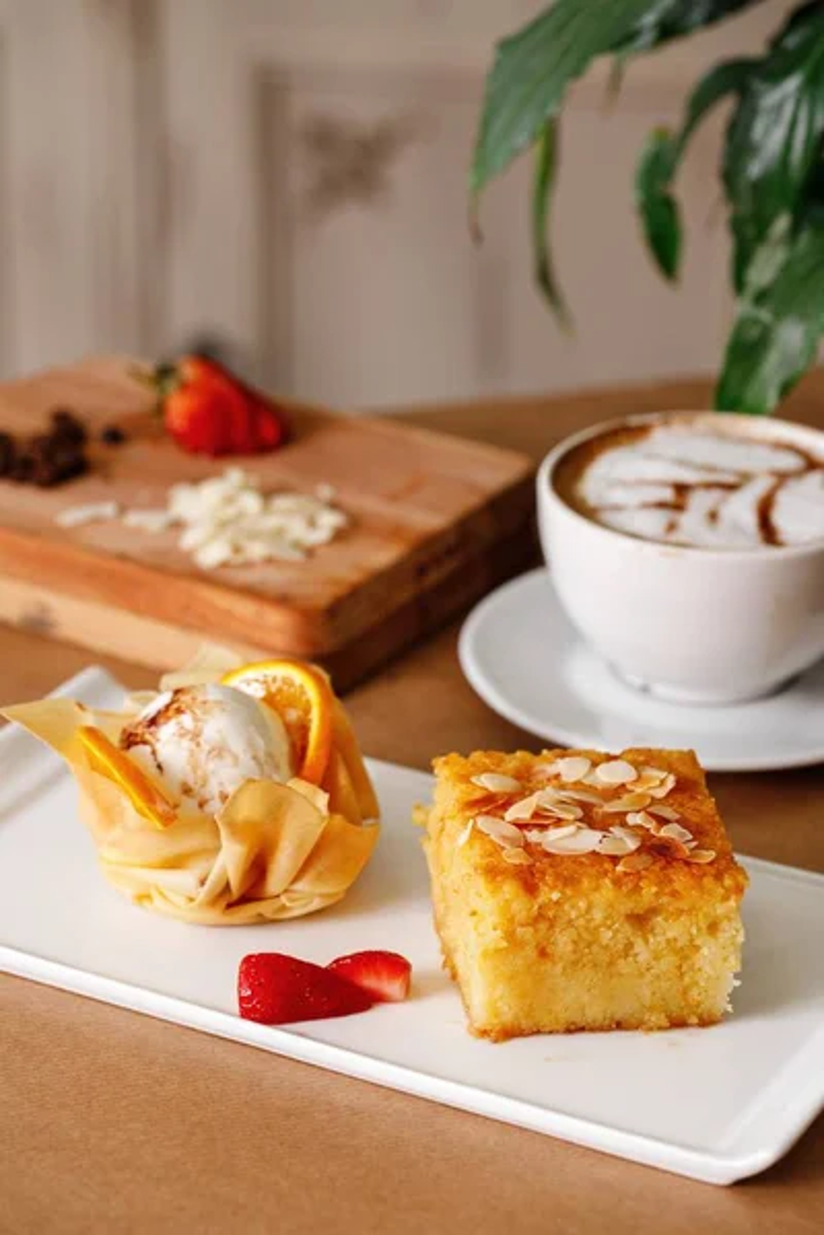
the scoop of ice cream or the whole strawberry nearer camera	scoop of ice cream
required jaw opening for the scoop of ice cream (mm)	41
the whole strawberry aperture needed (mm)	30
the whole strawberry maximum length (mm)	53
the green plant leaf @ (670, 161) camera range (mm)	963
